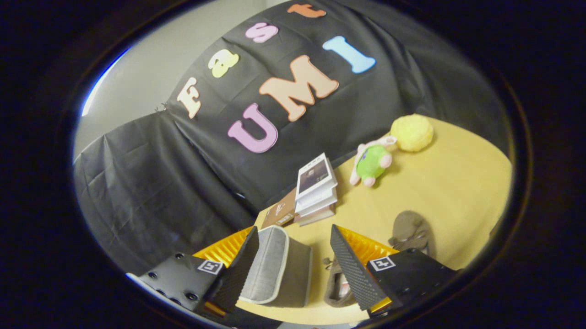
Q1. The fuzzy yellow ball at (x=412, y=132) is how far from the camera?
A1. 0.391 m

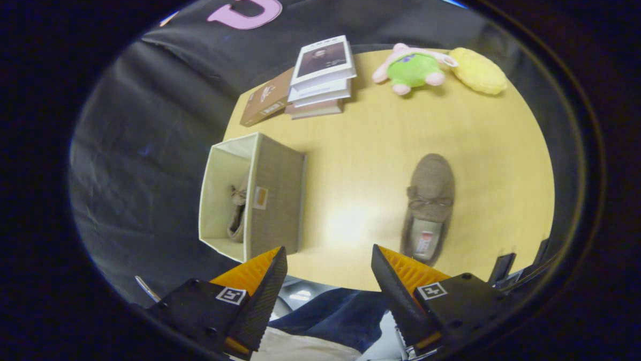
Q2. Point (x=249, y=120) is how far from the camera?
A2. 0.576 m

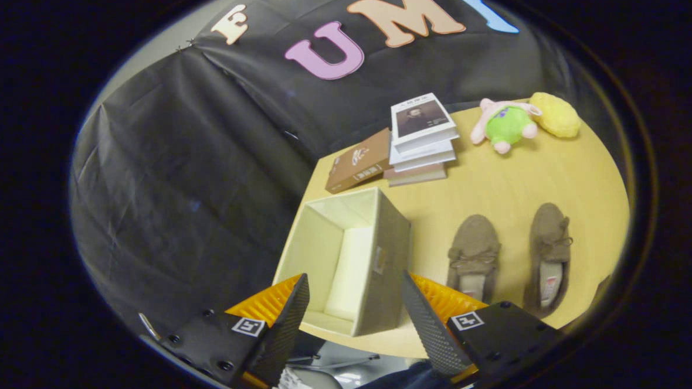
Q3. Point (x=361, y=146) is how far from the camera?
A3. 0.674 m

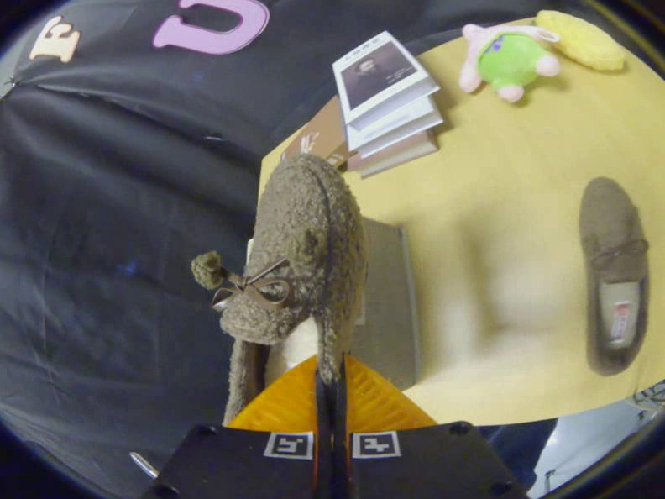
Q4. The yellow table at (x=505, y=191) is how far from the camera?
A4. 0.323 m

